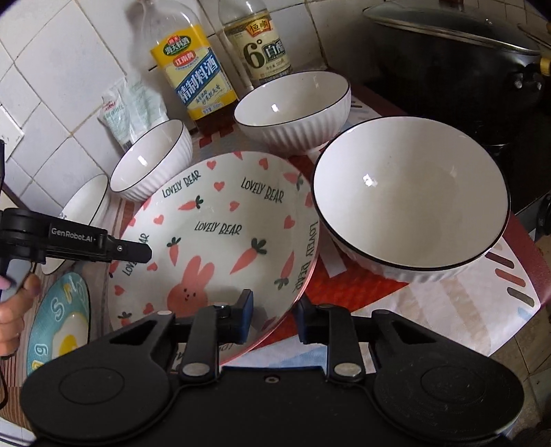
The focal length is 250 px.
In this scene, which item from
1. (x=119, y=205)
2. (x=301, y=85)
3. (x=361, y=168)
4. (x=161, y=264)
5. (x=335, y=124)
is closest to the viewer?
(x=361, y=168)

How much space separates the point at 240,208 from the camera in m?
0.23

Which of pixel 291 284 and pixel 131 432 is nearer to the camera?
pixel 131 432

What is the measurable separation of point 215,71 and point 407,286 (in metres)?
0.32

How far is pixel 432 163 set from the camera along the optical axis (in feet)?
0.46

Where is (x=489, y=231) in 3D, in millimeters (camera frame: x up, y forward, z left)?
(3, 91, -107)

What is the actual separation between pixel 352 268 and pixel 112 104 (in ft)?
1.34

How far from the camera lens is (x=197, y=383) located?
0.05 metres

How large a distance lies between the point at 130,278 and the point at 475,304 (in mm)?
276

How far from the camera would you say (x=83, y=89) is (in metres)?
0.28

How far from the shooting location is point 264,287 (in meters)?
0.17

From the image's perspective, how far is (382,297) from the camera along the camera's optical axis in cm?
14.8

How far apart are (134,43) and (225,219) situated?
0.32 m

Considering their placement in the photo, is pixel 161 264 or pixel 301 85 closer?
pixel 161 264

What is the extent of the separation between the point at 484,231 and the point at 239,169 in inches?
7.99

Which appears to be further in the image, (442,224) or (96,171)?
(96,171)

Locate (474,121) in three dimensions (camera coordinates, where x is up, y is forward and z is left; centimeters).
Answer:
(13.2, 19.8, -23.0)

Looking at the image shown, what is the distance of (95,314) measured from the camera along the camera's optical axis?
230 mm

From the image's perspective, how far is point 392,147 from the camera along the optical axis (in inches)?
6.06

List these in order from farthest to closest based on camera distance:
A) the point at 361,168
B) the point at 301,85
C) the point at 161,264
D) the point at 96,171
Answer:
the point at 96,171, the point at 301,85, the point at 161,264, the point at 361,168

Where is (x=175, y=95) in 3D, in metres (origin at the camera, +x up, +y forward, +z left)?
(0.220, 0.332, 0.147)

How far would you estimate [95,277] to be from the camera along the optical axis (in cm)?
26.8

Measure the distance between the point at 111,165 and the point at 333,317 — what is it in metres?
0.48
